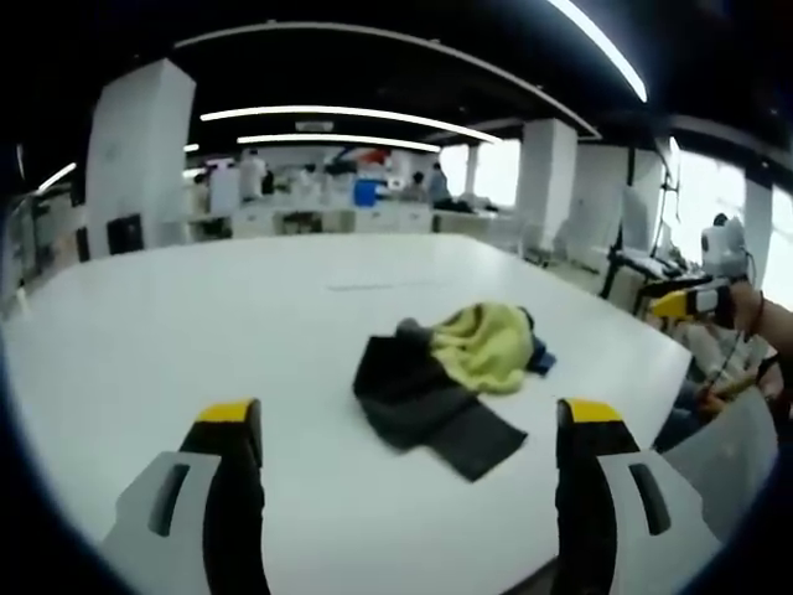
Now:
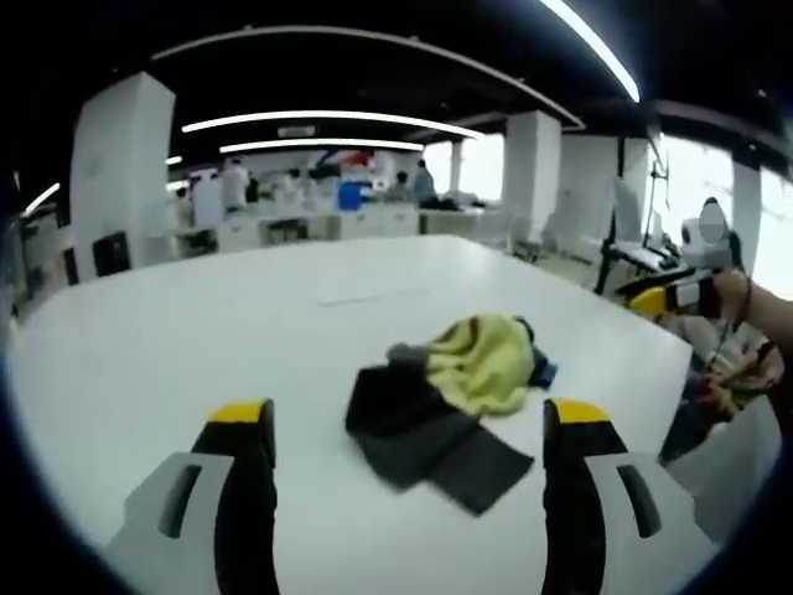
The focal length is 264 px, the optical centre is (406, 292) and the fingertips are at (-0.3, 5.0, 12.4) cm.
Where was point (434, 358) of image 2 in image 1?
[439, 336]
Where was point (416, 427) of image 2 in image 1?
[418, 397]
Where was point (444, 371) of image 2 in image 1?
[447, 348]
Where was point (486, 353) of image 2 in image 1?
[488, 337]
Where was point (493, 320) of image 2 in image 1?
[497, 307]
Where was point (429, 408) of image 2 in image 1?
[432, 381]
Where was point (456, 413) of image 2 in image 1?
[457, 387]
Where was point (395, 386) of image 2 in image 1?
[402, 355]
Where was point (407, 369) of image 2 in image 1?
[413, 341]
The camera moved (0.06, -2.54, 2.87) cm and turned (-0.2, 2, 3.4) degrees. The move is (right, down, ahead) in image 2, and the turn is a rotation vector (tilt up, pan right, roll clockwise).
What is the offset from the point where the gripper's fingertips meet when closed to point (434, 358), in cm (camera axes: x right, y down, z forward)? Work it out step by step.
Same point in image 1: (439, 336)
Lens distortion: small
With the camera's turn undone = (439, 336) rotated by (0.2, -2, -3.4) degrees = (432, 333)
Shift in y = 333 - 358 = -25 px
Pixels from centre = 333 - 292 = 41 px
Depth = (focal length × move down - pixels from centre × move ahead) / shift = (264 × (-2.54) - 41 × 2.87) / (-25) = (-670.56 - 117.67) / (-25) = -788.23 / (-25) = 31.5 cm
Right of the camera ≈ 3.4 cm
Down from the camera ≈ 8.2 cm
From the fingertips = (right, down, depth) - fingertips = (3.4, 8.2, 31.5) - (-0.3, 5.0, 12.4) = (3.7, 3.2, 19.1) cm
Is that point where the fingertips would close? no
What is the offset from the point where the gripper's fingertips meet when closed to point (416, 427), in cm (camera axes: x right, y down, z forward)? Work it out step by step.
Same point in image 1: (418, 397)
Lens distortion: too large to triangulate
Depth by eye ≈ 23.9 cm
Right of the camera ≈ 1.0 cm
Down from the camera ≈ 13.4 cm
From the fingertips = (right, down, depth) - fingertips = (1.0, 13.4, 23.9) - (-0.3, 5.0, 12.4) = (1.3, 8.4, 11.5) cm
Is that point where the fingertips would close? no
